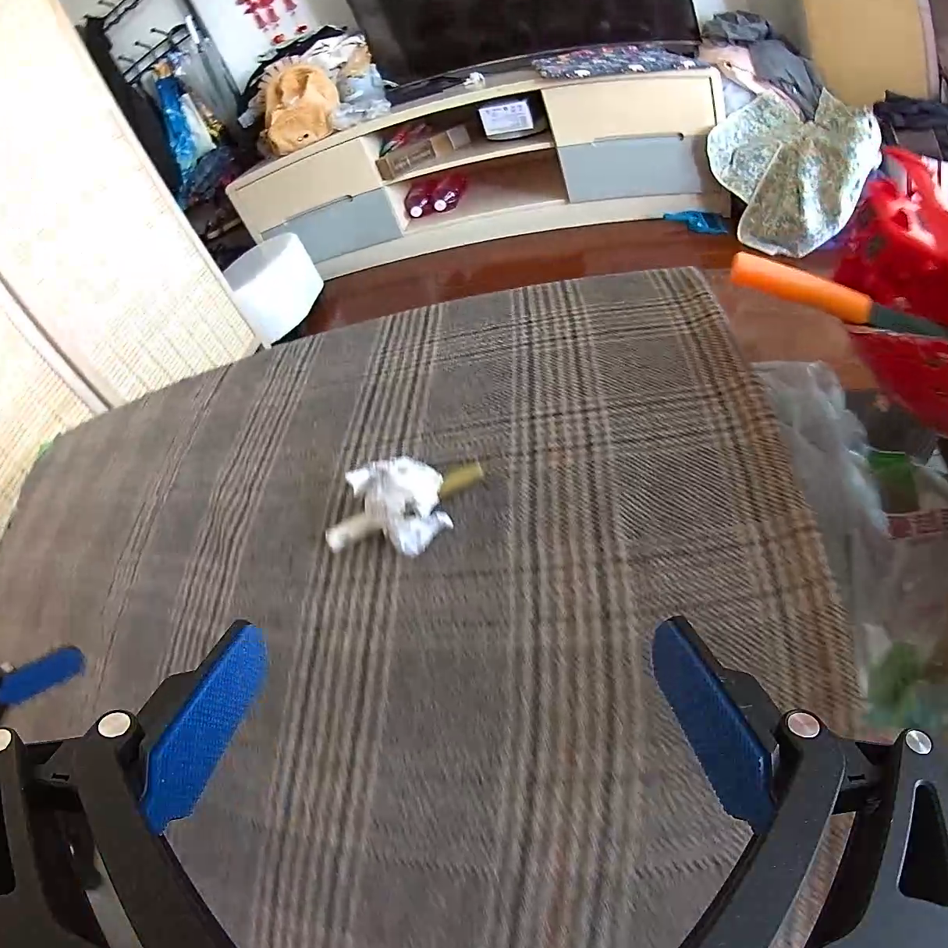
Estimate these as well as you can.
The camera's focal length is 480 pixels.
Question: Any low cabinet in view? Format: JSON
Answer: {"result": true}

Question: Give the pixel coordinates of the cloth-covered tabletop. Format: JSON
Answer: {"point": [534, 462]}

